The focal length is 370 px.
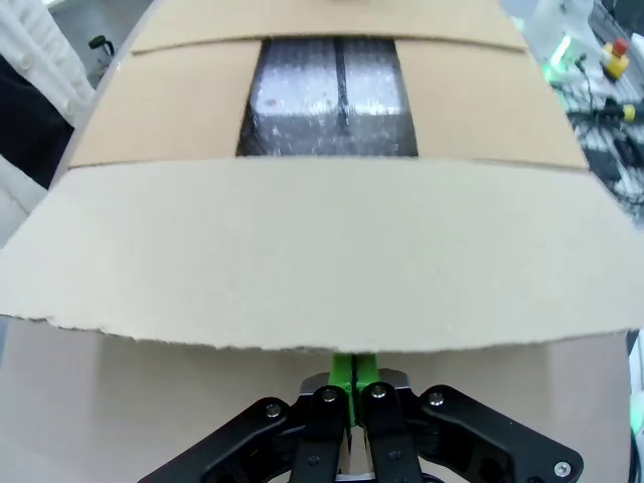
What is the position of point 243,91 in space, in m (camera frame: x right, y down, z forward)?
(-0.051, -0.103, 0.226)

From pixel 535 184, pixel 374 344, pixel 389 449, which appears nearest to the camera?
pixel 389 449

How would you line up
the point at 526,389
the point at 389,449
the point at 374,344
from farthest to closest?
1. the point at 526,389
2. the point at 374,344
3. the point at 389,449

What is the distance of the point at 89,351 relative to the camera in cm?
25.6

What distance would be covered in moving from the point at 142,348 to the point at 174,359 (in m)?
0.030

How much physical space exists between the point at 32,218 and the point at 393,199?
0.190 metres

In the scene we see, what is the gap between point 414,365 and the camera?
9.86 inches

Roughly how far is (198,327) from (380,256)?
68 millimetres

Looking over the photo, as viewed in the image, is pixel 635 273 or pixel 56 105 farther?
pixel 56 105

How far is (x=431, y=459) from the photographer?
0.326 feet

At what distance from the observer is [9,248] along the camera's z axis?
138mm

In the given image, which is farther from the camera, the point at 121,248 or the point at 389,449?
the point at 121,248

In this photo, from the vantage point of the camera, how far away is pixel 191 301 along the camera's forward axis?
0.378 feet

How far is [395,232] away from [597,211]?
0.387 ft

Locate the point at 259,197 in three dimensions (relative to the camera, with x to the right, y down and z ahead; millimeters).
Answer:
(-27, -21, 161)

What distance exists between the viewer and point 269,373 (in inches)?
9.88

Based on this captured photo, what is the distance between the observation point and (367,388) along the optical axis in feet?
0.351

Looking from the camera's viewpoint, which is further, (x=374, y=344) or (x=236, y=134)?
(x=236, y=134)

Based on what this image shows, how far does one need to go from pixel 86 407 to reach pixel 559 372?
389mm

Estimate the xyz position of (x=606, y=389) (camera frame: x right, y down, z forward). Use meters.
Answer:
(0.249, 0.126, 0.228)

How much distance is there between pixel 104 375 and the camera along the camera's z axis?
24.8 centimetres

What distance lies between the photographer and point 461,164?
0.182m

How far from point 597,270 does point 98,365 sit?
0.338 meters
